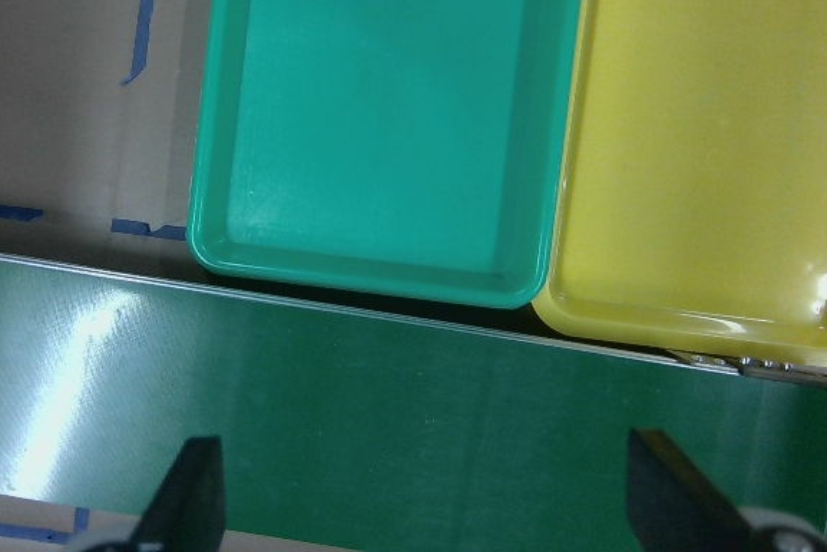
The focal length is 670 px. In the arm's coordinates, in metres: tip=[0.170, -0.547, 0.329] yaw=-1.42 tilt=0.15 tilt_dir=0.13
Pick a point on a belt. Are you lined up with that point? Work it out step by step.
Belt: at (82, 344)
Spot straight below the gripper: (391, 314)
Error right in the image ≈ -0.195 m
Error up in the image ≈ -0.015 m
Image right, in the arm's axes = (cos(yaw), sin(yaw)) = (cos(-1.42), sin(-1.42)) = (0.150, -0.989)
Image up, in the arm's axes = (-sin(yaw), cos(yaw)) = (0.989, 0.150)
Move = error right × image right + error up × image up = -0.195 × (0.150, -0.989) + (-0.015) × (0.989, 0.150) = (-0.044, 0.191) m
Goal = tip + move = (0.170, -0.547) + (-0.044, 0.191) = (0.126, -0.356) m
Length of the move = √((-0.044)² + 0.191²) = 0.196 m
Lined up (within 0.02 m)? 0.196 ≥ 0.02, so no
